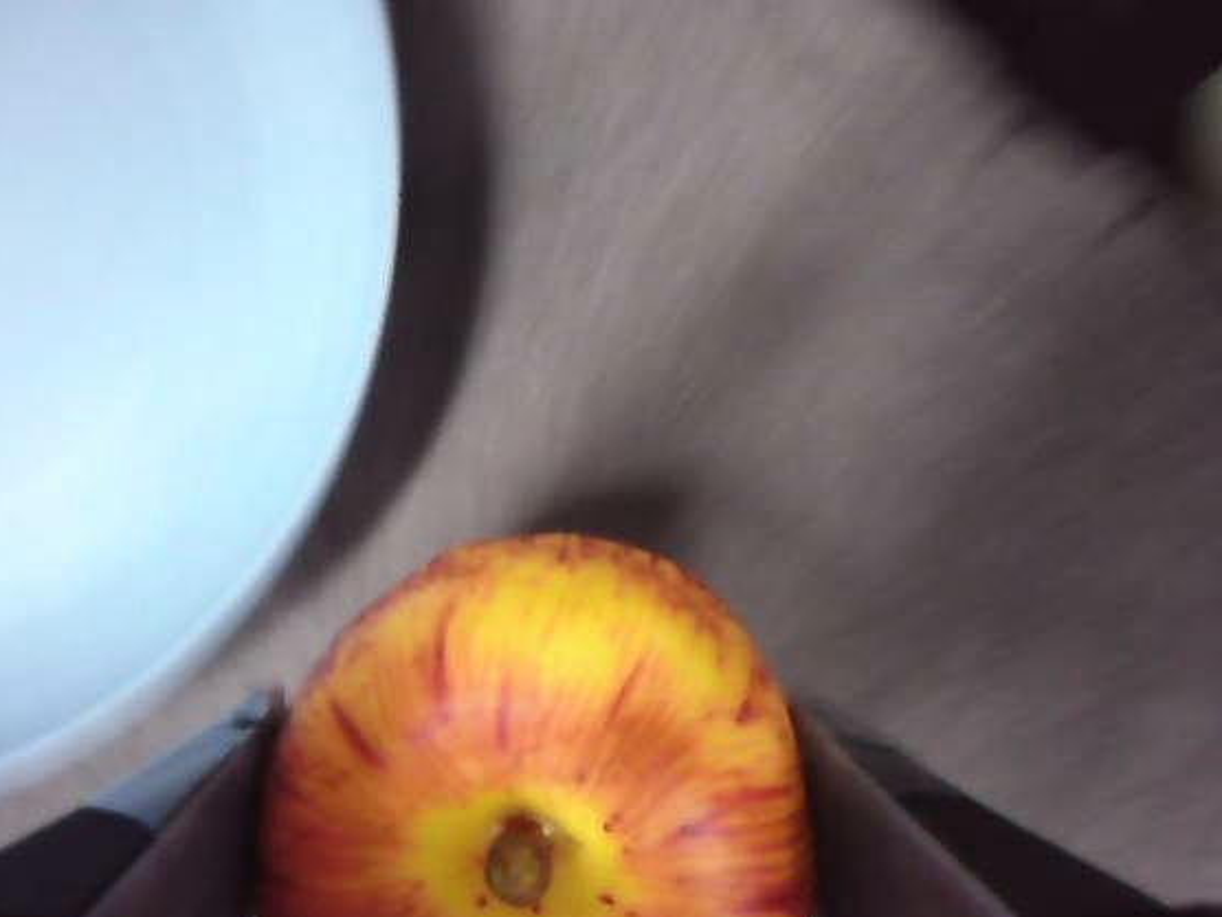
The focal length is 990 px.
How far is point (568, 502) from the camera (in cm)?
18.1
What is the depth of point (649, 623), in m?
0.101
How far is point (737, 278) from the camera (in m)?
0.177
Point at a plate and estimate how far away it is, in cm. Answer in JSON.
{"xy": [110, 218], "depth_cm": 17.6}
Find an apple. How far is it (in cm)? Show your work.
Pixel: (535, 768)
Opposite edges: (267, 794), (803, 794)
Span in pixels = 803 - 267 = 536 px
Physical span: about 5.5 cm
Distance = focal length * physical span / span in pixels = 990 * 5.5 / 536 = 10.2 cm
